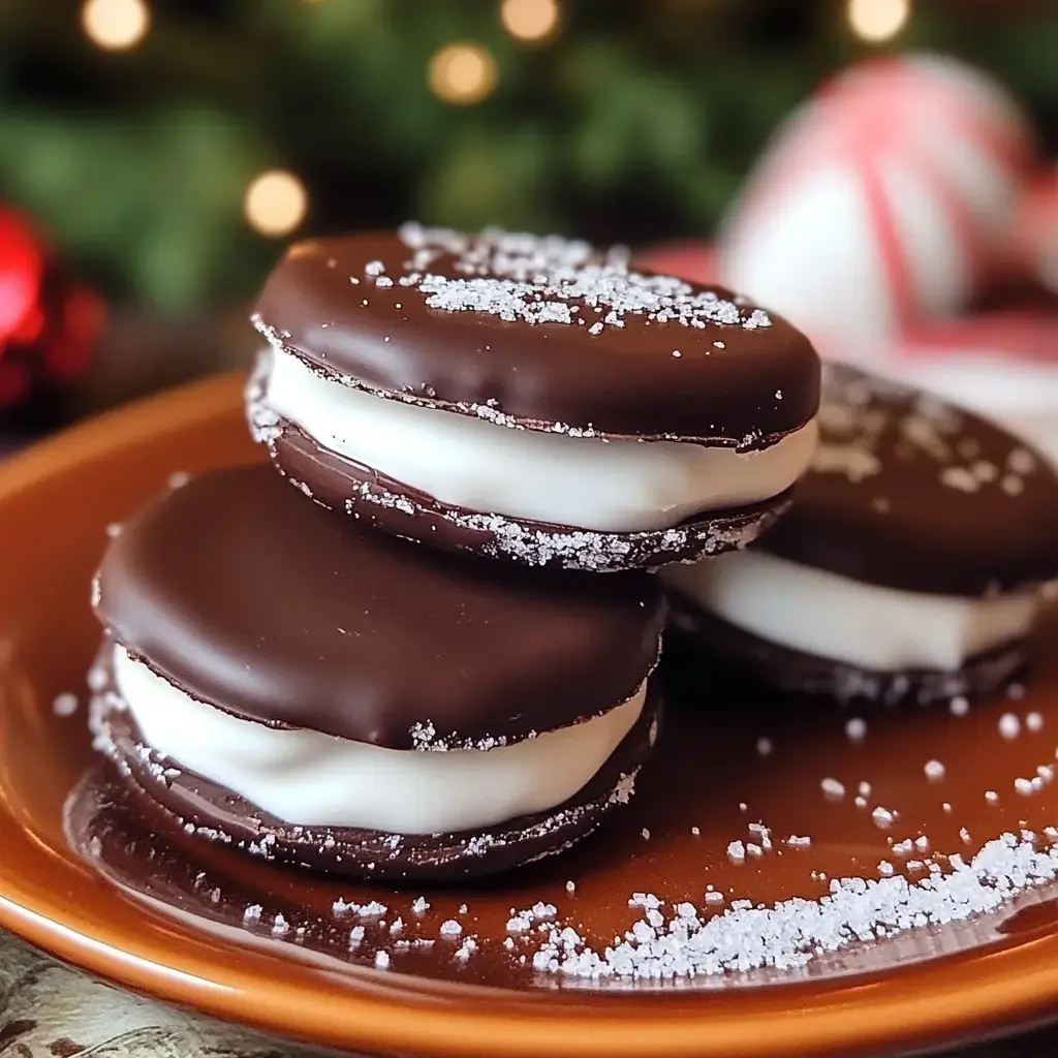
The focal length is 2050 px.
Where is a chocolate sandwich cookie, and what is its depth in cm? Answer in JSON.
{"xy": [531, 399], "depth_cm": 19.1}
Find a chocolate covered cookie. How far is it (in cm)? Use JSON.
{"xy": [363, 687], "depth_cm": 18.4}
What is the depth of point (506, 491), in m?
0.196
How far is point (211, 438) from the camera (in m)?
0.275
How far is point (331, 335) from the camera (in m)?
0.197
